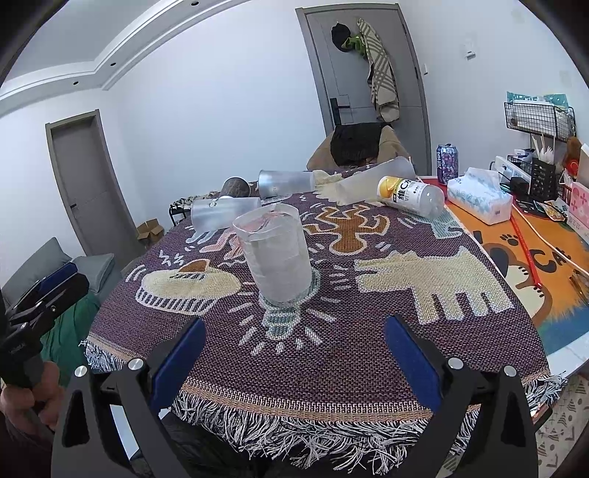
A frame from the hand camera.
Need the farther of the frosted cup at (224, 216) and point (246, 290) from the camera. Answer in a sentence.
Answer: Comparing point (246, 290) and the frosted cup at (224, 216), the more distant object is the frosted cup at (224, 216).
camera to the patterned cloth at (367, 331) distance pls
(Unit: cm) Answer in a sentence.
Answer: Measured from the camera, the patterned cloth at (367, 331) is 20 centimetres away.
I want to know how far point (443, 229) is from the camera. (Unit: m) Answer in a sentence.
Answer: Point (443, 229) sits 0.32 metres from the camera.
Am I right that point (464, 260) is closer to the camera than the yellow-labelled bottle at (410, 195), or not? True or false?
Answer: true
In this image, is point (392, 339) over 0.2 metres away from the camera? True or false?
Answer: false
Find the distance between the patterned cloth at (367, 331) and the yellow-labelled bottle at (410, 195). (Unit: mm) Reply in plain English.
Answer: Straight-line distance, the patterned cloth at (367, 331) to the yellow-labelled bottle at (410, 195): 271 millimetres.
